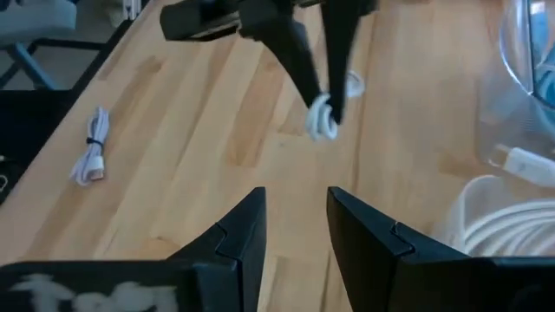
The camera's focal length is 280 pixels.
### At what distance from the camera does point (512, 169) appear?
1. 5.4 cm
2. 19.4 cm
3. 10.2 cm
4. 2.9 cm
2

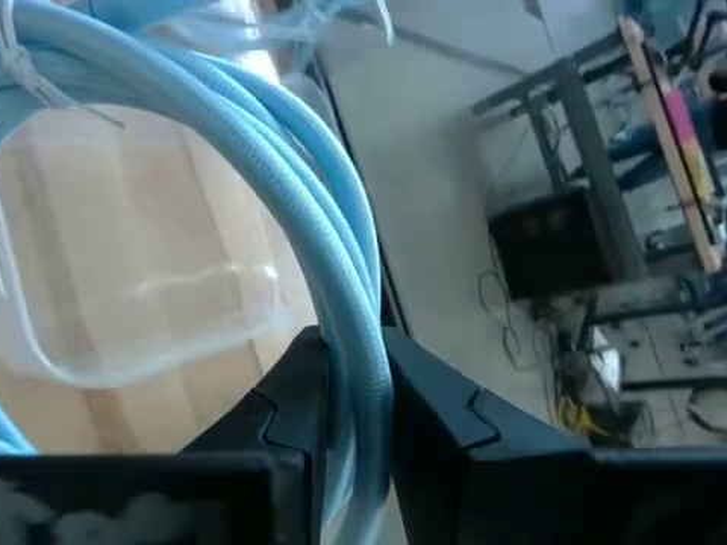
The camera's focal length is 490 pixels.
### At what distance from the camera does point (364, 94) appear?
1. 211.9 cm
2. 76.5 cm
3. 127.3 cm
1

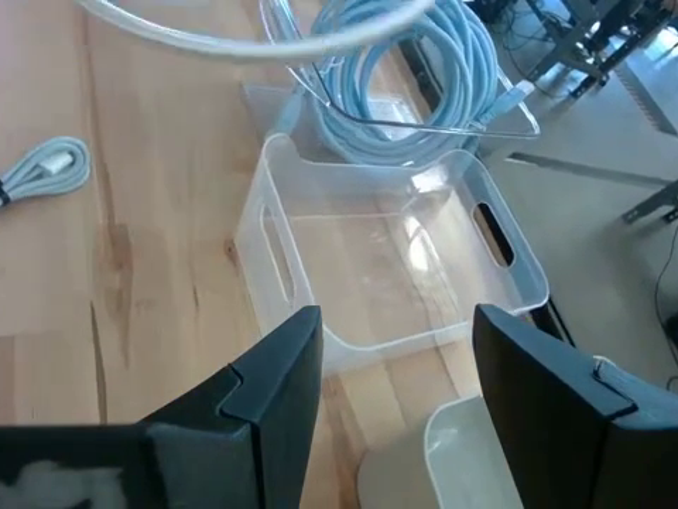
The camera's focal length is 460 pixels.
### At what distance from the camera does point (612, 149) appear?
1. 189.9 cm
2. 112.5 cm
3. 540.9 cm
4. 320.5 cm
4

